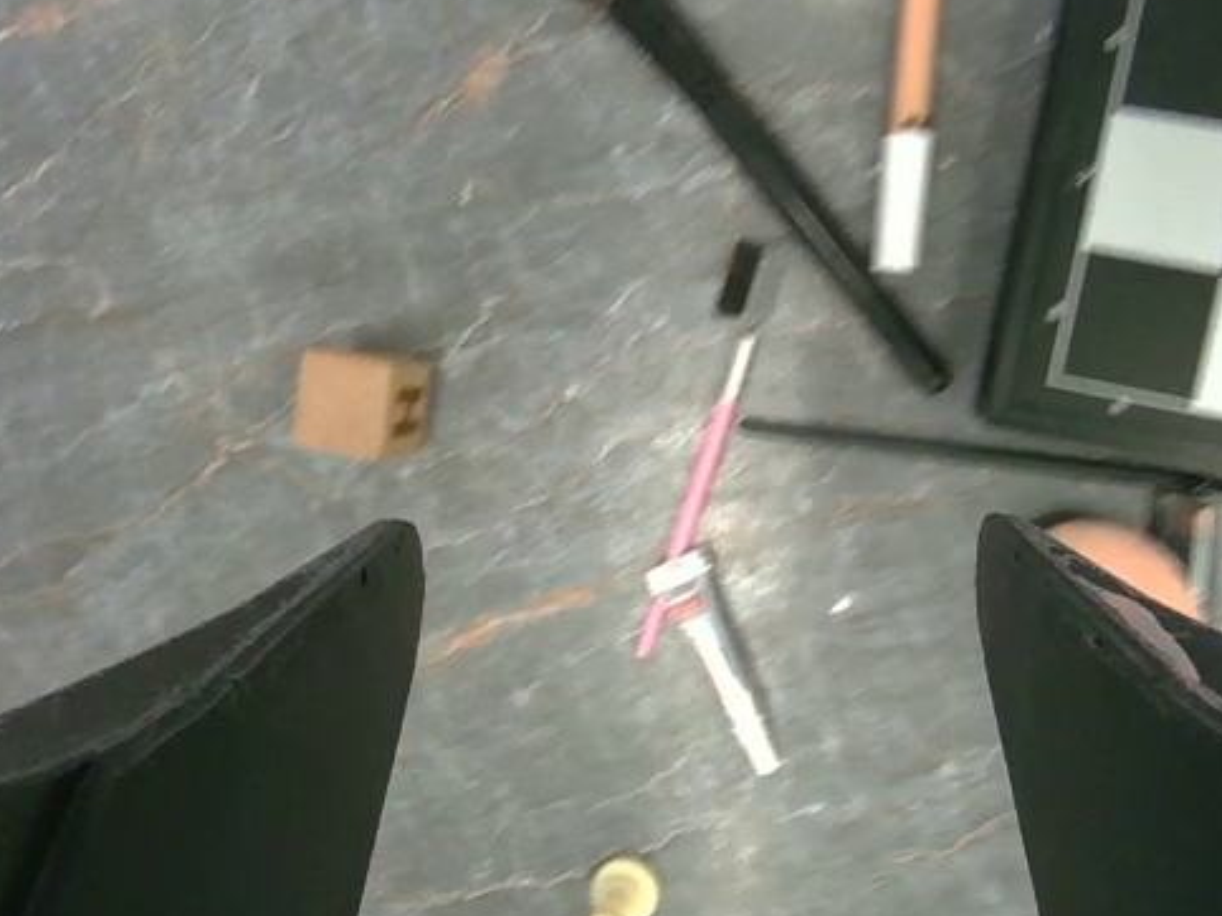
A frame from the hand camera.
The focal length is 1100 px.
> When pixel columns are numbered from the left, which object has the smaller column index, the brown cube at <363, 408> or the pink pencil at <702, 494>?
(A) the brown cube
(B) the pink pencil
A
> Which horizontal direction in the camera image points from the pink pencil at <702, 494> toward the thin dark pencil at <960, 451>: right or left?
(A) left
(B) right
B
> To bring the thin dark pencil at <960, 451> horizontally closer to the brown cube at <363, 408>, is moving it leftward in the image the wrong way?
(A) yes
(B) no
B
